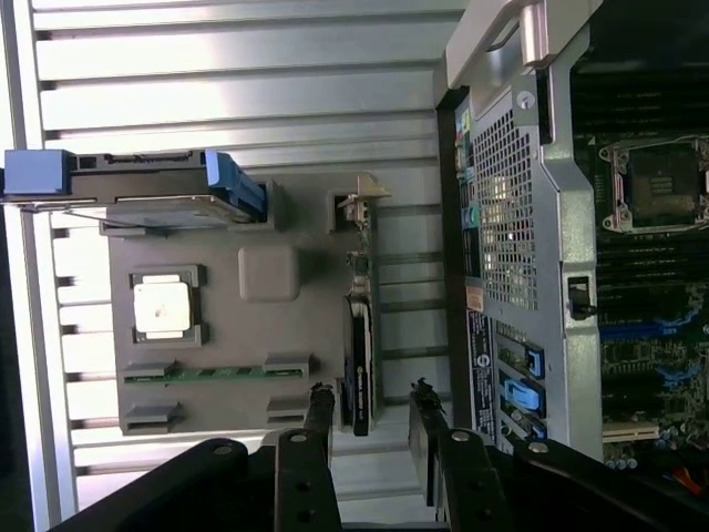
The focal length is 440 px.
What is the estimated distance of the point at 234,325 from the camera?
0.354 meters

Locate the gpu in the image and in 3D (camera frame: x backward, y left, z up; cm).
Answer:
(360, 371), at (-28.2, -0.5, -6.5)

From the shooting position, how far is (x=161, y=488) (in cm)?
8.2

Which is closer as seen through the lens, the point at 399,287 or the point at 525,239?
the point at 525,239

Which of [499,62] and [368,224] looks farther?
[368,224]

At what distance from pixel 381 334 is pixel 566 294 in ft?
0.618

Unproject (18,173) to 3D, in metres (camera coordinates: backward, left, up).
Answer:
(-0.195, 0.152, 0.044)

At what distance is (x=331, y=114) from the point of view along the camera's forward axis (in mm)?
358

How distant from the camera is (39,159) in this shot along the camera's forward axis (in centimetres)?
19.5

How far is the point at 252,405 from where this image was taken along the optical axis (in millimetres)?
355

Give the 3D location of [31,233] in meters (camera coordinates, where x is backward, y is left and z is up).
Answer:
(-0.355, 0.265, 0.031)

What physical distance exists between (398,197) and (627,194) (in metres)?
0.183

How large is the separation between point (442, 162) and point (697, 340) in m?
0.256

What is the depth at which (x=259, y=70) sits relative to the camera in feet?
1.163

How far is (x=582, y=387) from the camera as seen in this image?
0.198 m

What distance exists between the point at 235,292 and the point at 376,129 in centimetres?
17.6

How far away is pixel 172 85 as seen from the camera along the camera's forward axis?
35.3 centimetres

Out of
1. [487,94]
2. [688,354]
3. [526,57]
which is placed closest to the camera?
[526,57]
